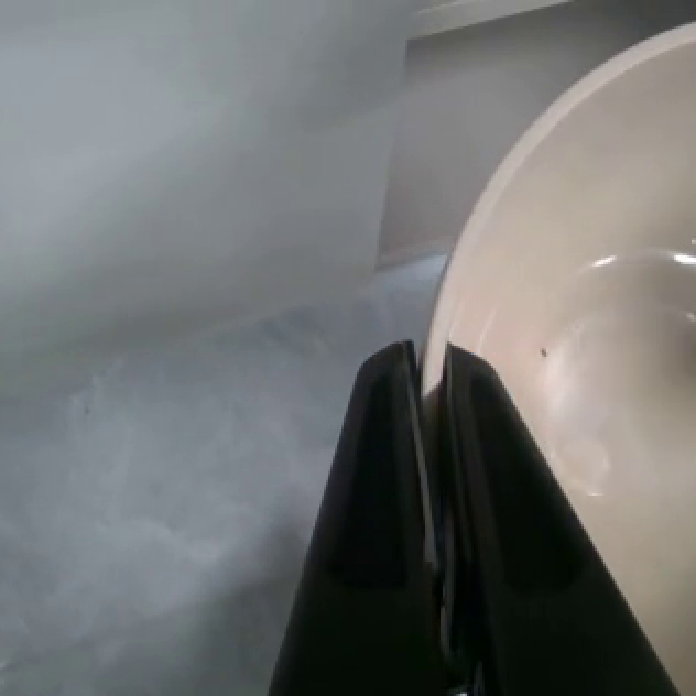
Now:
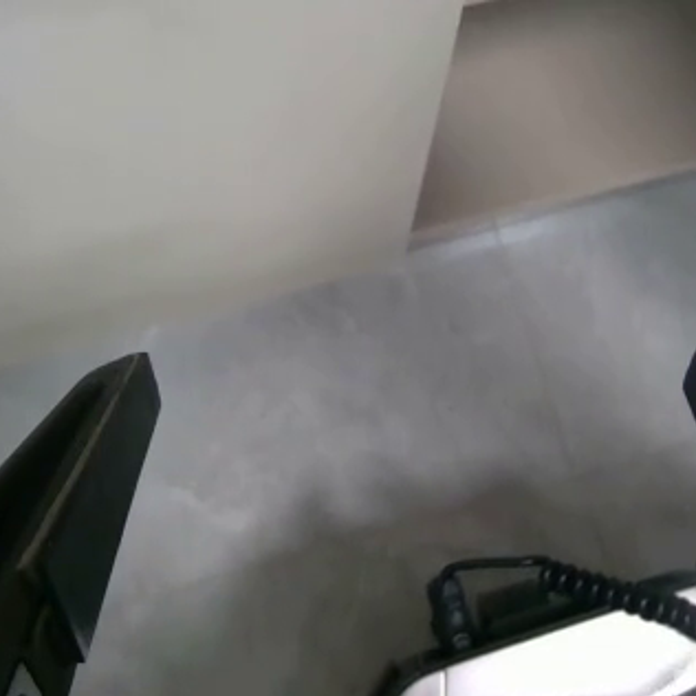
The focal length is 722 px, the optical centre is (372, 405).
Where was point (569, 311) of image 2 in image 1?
hidden
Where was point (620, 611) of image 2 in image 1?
hidden
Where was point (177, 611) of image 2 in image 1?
[150, 646]
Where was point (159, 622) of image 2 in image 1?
[132, 658]
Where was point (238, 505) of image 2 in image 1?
[211, 536]
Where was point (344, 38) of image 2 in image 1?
[284, 76]
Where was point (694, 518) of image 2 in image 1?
hidden
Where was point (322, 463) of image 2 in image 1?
[295, 490]
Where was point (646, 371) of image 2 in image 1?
hidden
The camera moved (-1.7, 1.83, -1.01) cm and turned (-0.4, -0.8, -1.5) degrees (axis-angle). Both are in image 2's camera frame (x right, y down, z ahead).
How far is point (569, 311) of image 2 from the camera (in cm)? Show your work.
Same point in image 1: hidden, so can't triangulate
Estimated depth ≈ 74.7 cm
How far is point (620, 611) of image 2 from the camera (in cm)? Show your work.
Same point in image 1: hidden, so can't triangulate
Estimated depth ≈ 45.0 cm
